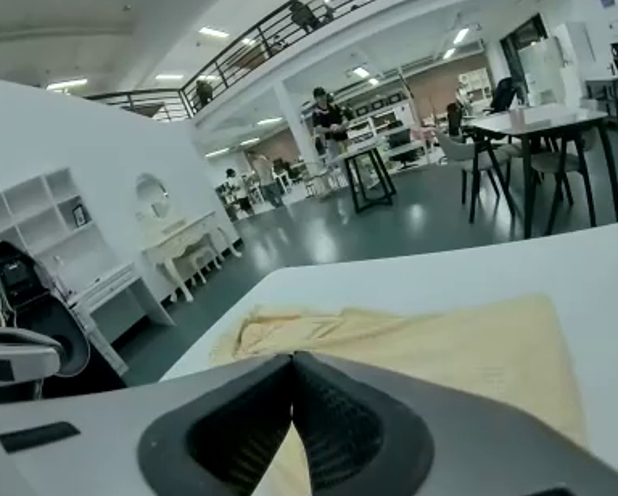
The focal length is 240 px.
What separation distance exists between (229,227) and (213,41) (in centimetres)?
653.3

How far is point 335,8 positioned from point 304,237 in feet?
13.286

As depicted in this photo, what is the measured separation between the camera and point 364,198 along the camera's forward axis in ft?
10.917

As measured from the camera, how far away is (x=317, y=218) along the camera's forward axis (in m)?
3.636

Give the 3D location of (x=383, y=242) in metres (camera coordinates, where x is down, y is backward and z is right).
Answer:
(-0.047, -2.164, 0.678)

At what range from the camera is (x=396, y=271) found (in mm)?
448

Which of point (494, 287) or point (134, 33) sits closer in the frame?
point (494, 287)

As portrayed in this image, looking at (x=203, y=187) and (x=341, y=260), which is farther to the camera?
(x=203, y=187)

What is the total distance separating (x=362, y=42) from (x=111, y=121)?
4238mm

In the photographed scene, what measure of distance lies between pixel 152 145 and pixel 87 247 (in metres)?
1.655

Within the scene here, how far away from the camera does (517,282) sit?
29.1cm

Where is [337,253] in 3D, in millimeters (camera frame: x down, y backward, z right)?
(55, -2336, 271)

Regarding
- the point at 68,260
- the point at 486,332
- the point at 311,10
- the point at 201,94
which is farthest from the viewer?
the point at 201,94

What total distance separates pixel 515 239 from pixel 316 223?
2.450 metres

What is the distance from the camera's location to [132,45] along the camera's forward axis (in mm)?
4349

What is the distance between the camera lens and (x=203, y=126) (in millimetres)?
5126

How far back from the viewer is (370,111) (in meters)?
4.108

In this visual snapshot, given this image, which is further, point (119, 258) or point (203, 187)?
point (203, 187)

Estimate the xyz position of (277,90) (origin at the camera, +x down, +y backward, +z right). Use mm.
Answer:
(-3015, -4124, -581)

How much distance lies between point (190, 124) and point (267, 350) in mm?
6295

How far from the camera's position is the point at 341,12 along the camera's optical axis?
3.310 meters

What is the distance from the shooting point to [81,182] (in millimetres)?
1868

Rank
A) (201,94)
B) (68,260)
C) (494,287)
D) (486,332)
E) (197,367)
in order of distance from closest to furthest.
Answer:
(486,332) → (494,287) → (197,367) → (68,260) → (201,94)
